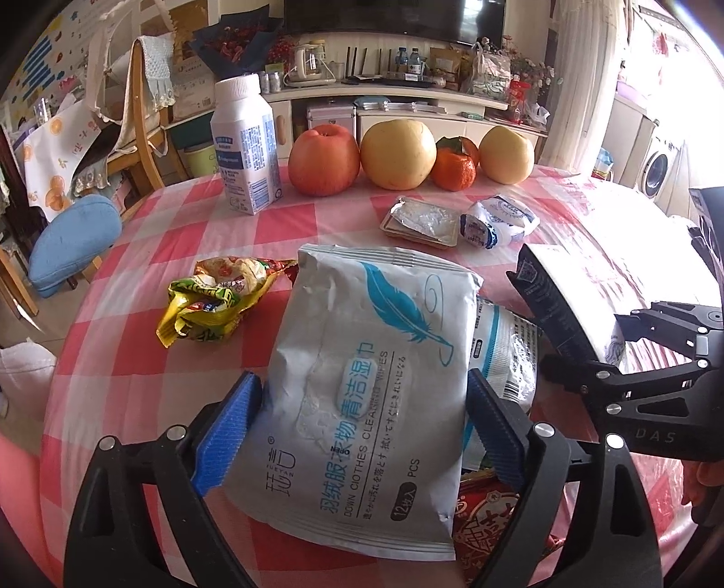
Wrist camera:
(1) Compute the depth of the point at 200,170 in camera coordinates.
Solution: 43.5 in
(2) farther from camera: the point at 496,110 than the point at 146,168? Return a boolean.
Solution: True
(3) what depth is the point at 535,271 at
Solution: 6.0 in
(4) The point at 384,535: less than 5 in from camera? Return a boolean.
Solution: True
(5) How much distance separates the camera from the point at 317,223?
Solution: 9.3 in
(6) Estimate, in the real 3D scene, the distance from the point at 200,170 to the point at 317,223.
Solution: 50.9 in
